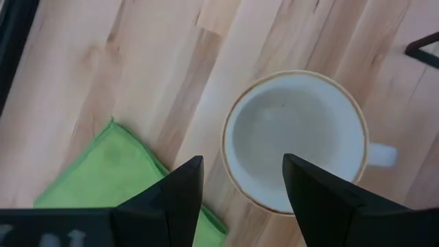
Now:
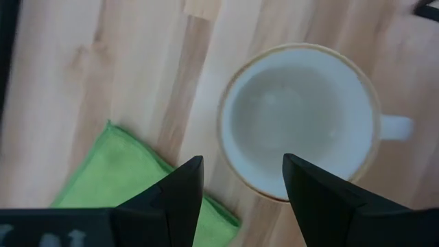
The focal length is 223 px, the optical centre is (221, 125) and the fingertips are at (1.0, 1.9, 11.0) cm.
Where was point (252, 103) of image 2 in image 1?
[254, 119]
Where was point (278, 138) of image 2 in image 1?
[274, 152]
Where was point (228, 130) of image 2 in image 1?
[230, 140]
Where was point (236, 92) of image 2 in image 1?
[241, 106]
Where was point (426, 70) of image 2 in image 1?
[413, 105]
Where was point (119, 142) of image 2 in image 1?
[118, 140]
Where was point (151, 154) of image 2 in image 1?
[149, 155]
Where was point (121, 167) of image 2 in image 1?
[117, 164]
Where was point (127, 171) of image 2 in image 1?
[123, 169]
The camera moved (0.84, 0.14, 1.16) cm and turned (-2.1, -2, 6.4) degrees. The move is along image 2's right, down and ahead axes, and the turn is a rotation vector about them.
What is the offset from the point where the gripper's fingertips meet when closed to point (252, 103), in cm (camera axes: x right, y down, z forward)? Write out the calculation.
In image 1: (254, 119)
Lens distortion: small
Without the rotation = (254, 119) rotated by (2.1, 2, -6.4) degrees = (261, 107)
Parallax in x = 261 - 252 = 9 px, too small to triangulate
Depth ~ 24.5 cm
Right of the camera = (x - centre x) * depth / focal length = (252 - 221) * 24.5 / 223 = 3.4 cm
Down from the camera = (y - centre y) * depth / focal length = (103 - 125) * 24.5 / 223 = -2.4 cm
From the fingertips = (right, down, depth) - fingertips = (3.4, -2.4, 24.5) - (1.0, 1.9, 11.0) = (2.4, -4.3, 13.5) cm
Would closing now pinch that exact spot? no
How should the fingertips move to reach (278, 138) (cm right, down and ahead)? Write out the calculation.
In image 1: (274, 152)
Lens distortion: small
Without the rotation = (274, 152) rotated by (2.1, 2, -6.4) degrees = (284, 137)
Parallax in x = 284 - 278 = 6 px, too small to triangulate
Depth ~ 24.7 cm
Right of the camera = (x - centre x) * depth / focal length = (278 - 221) * 24.7 / 223 = 6.3 cm
Down from the camera = (y - centre y) * depth / focal length = (138 - 125) * 24.7 / 223 = 1.4 cm
From the fingertips = (right, down, depth) - fingertips = (6.3, 1.4, 24.7) - (1.0, 1.9, 11.0) = (5.3, -0.5, 13.7) cm
Would closing now pinch that exact spot? no
